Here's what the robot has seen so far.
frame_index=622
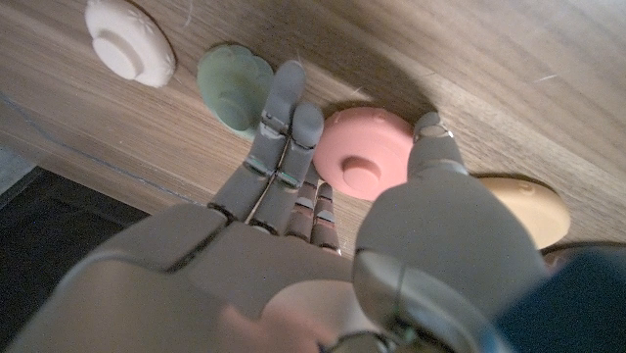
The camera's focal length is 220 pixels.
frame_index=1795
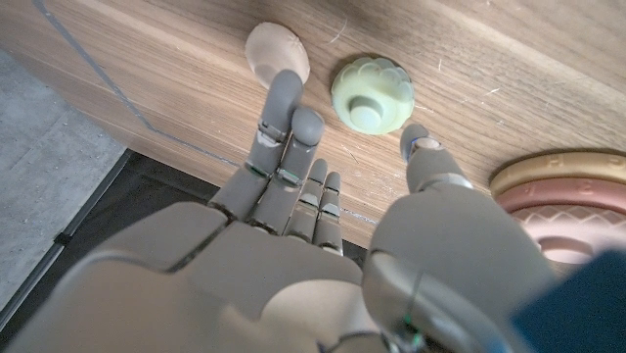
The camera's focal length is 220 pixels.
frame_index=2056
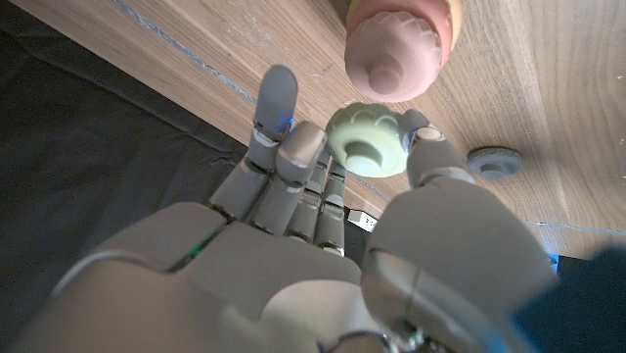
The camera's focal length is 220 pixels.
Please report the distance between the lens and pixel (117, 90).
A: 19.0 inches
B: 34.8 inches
A
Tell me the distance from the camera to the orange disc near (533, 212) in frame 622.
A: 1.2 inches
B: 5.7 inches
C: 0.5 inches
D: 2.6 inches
B
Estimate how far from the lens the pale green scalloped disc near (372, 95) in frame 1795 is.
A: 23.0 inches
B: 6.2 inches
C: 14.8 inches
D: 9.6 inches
B
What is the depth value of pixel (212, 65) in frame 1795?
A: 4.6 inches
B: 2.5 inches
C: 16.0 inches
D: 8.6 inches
D
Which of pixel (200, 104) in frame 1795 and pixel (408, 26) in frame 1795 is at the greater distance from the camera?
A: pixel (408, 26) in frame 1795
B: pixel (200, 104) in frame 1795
B
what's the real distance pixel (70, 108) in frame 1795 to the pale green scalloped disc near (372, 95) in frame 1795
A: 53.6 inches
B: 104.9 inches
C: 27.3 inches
C
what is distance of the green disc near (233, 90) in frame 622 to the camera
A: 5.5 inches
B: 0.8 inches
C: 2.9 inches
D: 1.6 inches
A
